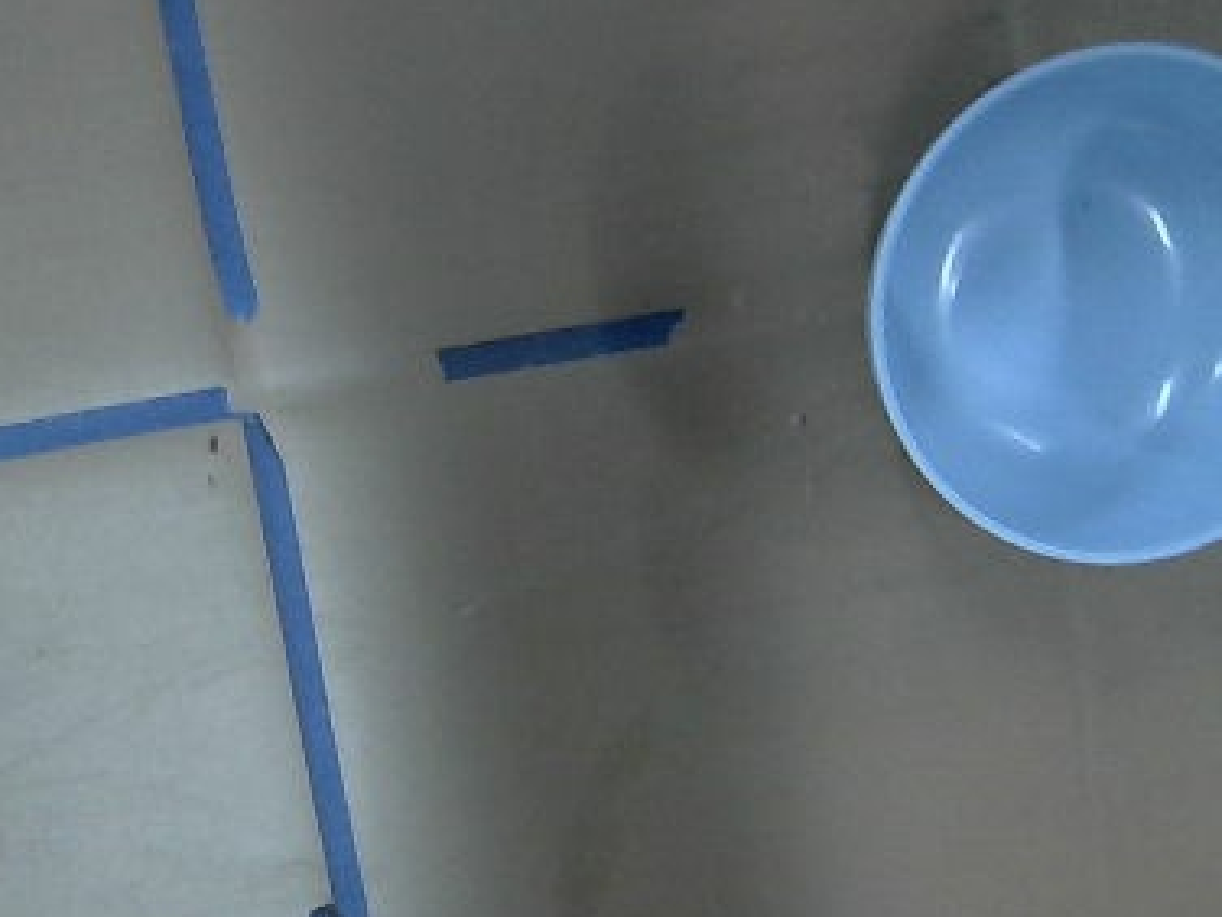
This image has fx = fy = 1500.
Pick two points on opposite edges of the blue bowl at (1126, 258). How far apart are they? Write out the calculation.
Real size ≈ 13.5 cm
Edges: (1121, 47), (1121, 560)
Size in the image = 560 − 47 = 513 px
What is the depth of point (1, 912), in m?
0.47
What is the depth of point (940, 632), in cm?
46.7
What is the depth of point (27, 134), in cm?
43.3
